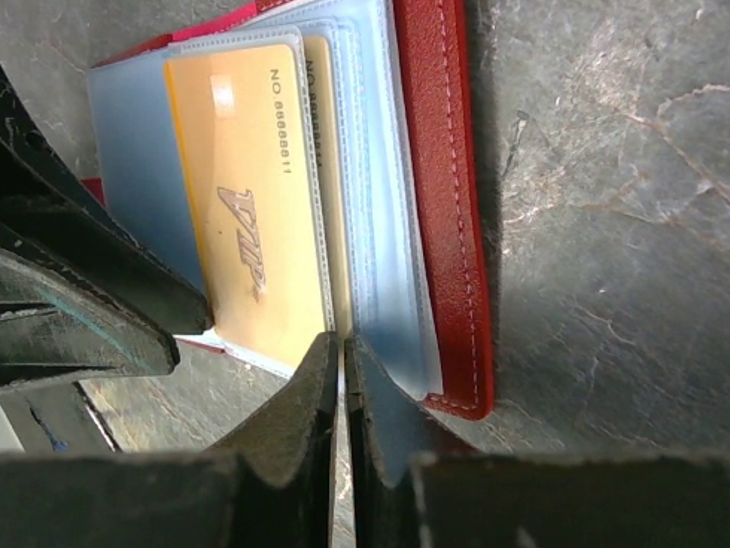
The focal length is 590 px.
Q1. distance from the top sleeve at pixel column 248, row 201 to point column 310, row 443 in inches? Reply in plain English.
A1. The real-world distance between the top sleeve at pixel column 248, row 201 and point column 310, row 443 is approximately 3.5 inches.

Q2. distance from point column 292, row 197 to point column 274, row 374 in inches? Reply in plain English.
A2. The real-world distance between point column 292, row 197 and point column 274, row 374 is approximately 2.7 inches.

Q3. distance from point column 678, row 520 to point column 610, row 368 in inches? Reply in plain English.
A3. The real-world distance between point column 678, row 520 and point column 610, row 368 is approximately 3.5 inches.

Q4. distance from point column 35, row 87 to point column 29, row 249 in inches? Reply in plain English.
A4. The real-world distance between point column 35, row 87 and point column 29, row 249 is approximately 5.7 inches.

